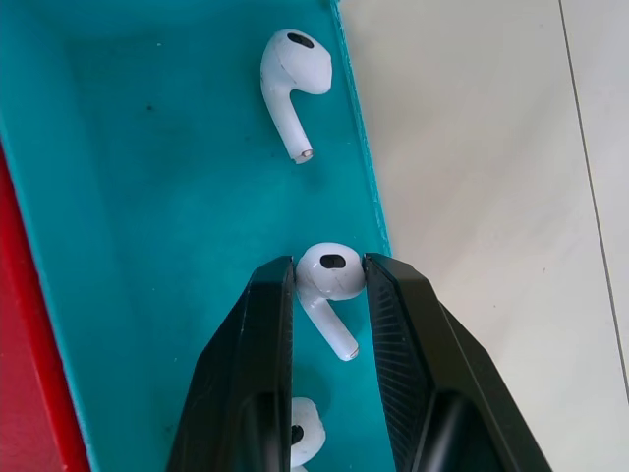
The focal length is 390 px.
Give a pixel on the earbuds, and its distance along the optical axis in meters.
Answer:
[328,286], 0.097 meters

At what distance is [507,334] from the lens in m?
0.166

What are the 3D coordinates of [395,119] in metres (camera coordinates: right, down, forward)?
(0.034, -0.045, 0.151)

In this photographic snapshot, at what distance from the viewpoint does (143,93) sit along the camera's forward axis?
0.449 ft

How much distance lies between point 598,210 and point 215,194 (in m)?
0.164

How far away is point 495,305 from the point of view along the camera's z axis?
0.164 metres

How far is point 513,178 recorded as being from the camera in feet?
0.535

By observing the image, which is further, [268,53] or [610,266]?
[610,266]

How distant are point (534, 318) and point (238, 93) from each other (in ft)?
0.505

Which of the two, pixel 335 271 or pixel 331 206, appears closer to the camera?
pixel 335 271

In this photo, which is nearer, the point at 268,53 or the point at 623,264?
the point at 268,53

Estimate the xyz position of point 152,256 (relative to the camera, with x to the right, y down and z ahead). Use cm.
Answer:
(-5.7, 0.8, 14.0)

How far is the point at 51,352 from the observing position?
10.1 cm

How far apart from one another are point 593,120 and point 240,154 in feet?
0.499

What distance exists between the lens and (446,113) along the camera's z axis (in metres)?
0.156

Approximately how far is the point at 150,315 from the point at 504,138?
0.518 feet

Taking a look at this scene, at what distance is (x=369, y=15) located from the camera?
0.146 m

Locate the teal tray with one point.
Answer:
(148, 197)

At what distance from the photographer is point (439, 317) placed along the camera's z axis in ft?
0.224
